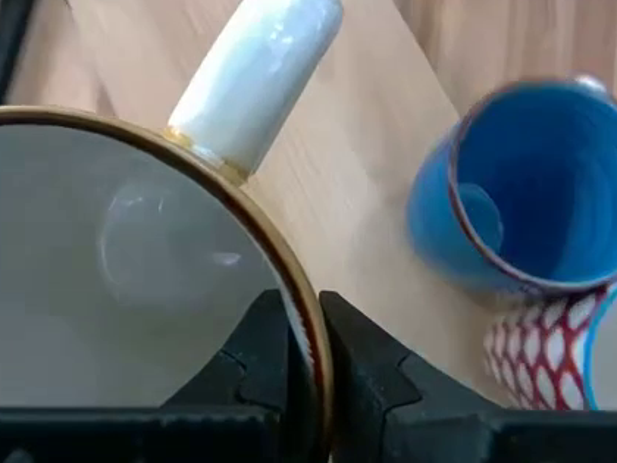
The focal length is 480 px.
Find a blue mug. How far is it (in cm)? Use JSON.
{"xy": [539, 200], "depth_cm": 25.0}
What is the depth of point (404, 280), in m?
0.28
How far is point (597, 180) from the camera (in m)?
0.21
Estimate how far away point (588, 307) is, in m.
0.18
